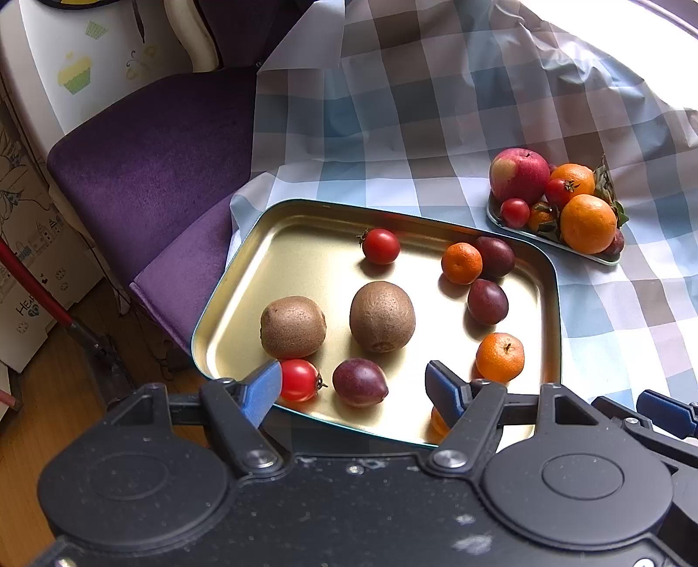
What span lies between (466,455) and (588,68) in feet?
1.83

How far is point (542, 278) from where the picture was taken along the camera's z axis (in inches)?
11.38

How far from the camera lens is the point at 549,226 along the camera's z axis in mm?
317

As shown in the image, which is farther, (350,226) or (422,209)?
(422,209)

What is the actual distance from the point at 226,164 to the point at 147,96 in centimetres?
16.3

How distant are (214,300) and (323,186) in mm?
220

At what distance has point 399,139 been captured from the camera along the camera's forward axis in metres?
0.47

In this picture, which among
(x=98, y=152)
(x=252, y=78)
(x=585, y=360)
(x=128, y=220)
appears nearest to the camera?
(x=585, y=360)

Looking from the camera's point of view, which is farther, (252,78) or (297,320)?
(252,78)

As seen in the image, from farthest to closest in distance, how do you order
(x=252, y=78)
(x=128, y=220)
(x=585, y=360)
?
(x=252, y=78) → (x=128, y=220) → (x=585, y=360)

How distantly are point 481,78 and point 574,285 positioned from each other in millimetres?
318

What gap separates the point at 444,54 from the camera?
365 mm

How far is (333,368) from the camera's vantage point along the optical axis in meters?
0.27

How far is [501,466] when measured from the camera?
0.178 feet

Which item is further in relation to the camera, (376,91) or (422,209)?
(376,91)

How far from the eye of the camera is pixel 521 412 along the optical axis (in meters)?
0.09

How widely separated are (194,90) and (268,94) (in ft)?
0.38

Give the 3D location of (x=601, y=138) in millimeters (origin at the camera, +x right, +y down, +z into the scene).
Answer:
(367, -221, 348)

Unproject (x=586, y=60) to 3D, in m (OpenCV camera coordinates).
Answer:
(0.359, -0.354, 0.319)

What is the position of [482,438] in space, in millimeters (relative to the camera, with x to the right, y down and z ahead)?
(29, 35, 66)

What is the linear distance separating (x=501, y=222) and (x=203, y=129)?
1.328ft

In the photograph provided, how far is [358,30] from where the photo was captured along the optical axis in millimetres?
361

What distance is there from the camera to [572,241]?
0.30 m
